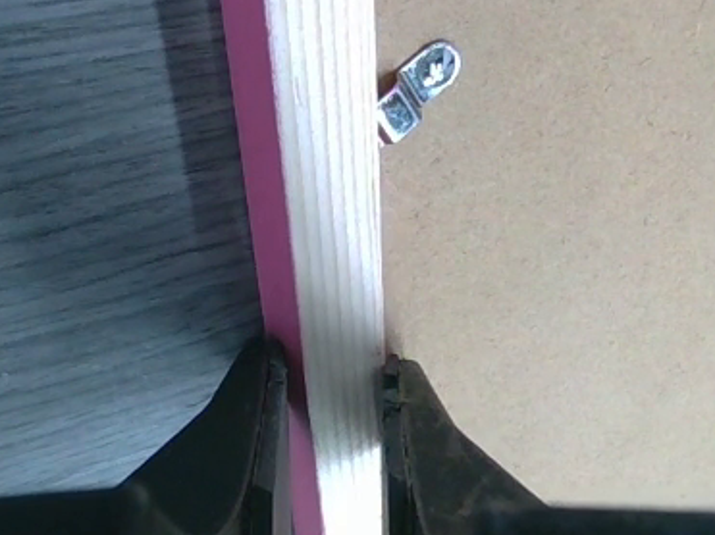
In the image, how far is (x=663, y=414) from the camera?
21.7 cm

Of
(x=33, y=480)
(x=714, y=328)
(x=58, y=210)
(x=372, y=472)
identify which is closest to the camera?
(x=58, y=210)

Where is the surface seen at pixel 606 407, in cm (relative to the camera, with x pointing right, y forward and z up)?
(6.1, 20.2, -3.4)

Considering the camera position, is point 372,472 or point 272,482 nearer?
point 272,482

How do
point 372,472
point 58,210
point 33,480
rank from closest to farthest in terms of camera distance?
point 58,210 < point 33,480 < point 372,472

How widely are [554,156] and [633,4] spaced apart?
0.03 meters

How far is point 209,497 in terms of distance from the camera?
82mm

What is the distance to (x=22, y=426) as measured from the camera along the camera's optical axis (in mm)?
138

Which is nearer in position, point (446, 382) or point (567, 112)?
point (567, 112)

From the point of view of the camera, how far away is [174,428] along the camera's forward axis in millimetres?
153

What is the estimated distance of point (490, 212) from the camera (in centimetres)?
15.2

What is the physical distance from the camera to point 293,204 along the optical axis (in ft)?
0.41

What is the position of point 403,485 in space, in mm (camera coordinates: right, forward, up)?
(5, 87, -23)

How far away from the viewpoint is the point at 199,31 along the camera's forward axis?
0.381 ft

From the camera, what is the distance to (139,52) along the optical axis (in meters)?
0.11

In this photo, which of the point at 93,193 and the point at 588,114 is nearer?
the point at 93,193

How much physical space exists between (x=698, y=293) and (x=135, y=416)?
0.429 ft

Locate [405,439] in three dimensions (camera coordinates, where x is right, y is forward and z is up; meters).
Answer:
(0.006, 0.100, -0.021)

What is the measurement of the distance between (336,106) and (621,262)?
0.277ft

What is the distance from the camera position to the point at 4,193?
0.12 meters

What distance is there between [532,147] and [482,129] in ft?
0.04

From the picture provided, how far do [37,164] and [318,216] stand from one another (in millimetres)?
41

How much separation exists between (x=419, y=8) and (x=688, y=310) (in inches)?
4.42
